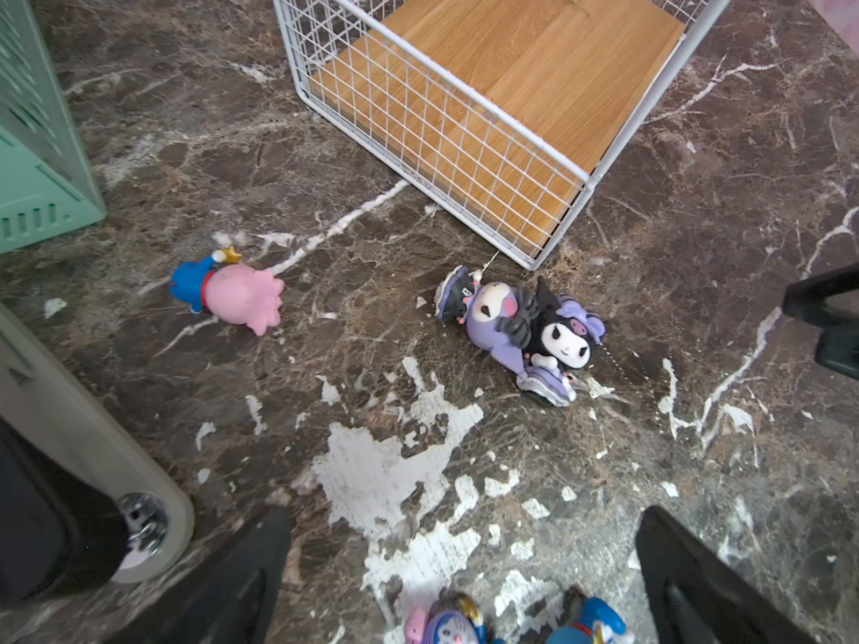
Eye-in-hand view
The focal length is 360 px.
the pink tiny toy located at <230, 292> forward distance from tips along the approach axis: 4.1 inches.
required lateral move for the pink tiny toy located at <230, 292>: Left.
